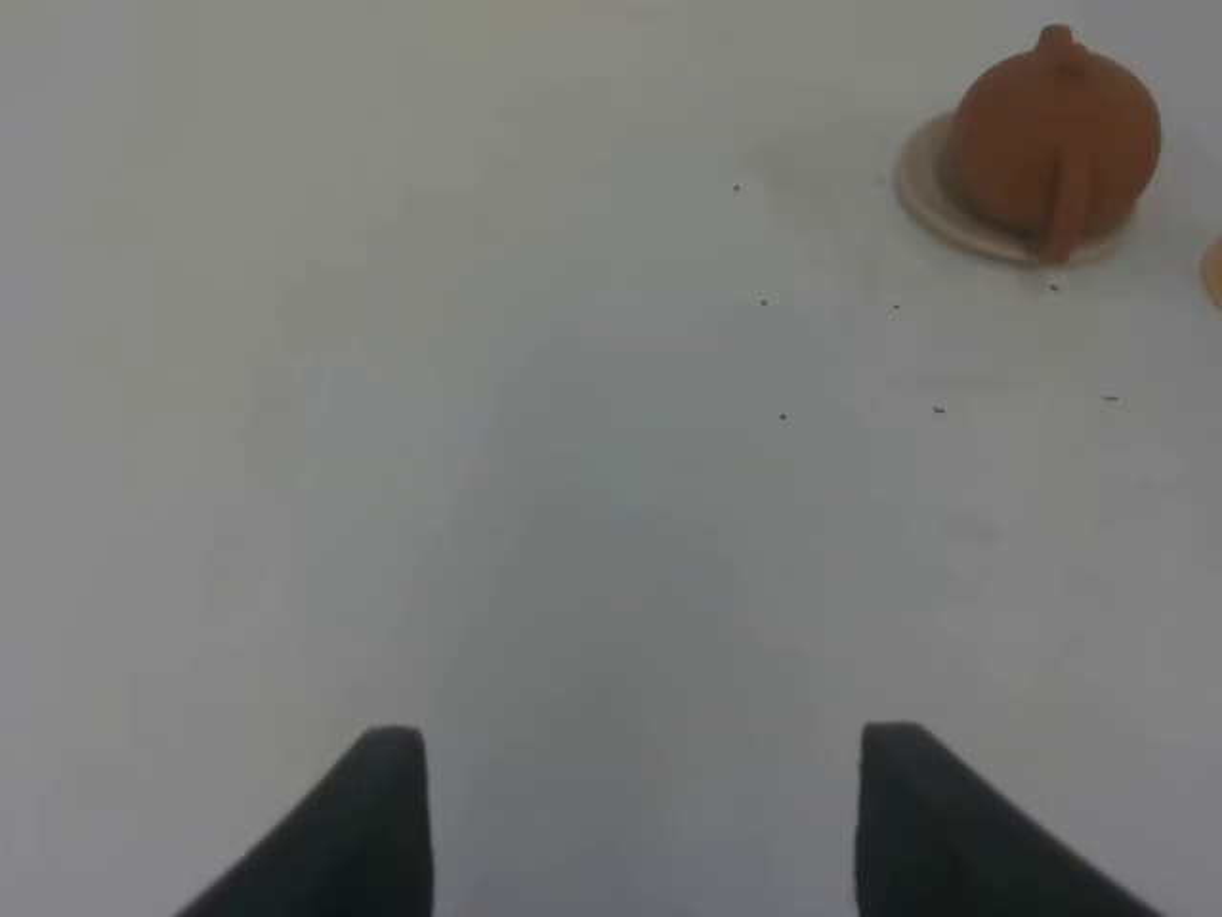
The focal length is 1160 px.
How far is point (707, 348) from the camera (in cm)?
47.2
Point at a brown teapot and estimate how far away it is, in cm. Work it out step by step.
Pixel: (1054, 144)
Endpoints: (996, 225), (1113, 62)
Size in the image = sqrt((1113 - 996)^2 + (225 - 62)^2) = 201 px
Physical size ≈ 8.3 cm
Distance = focal length * physical size / size in the image = 1160 * 8.3 / 201 = 47.9 cm
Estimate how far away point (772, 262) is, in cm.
49.7
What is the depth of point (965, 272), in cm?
48.8
